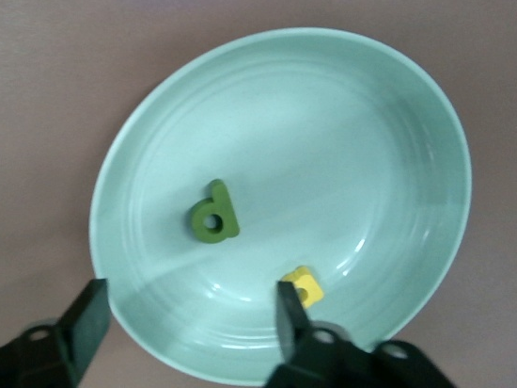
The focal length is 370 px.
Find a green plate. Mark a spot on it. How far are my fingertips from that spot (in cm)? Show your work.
Where the fingertips would meet: pixel (194, 296), depth ≈ 16.4 cm
Green plate: pixel (334, 142), depth ≈ 19.7 cm
Ahead = object depth − fingertip depth = 19.7 − 16.4 = 3.3 cm
Right of the fingertips ≈ 7.4 cm
Down from the fingertips ≈ -7.1 cm
Straight-line distance = √(ahead² + right² + down²) = √(3.3² + 7.4² + (-7.1)²) = 10.8 cm
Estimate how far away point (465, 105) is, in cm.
20.8
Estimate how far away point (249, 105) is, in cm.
18.3
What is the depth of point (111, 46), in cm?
17.1
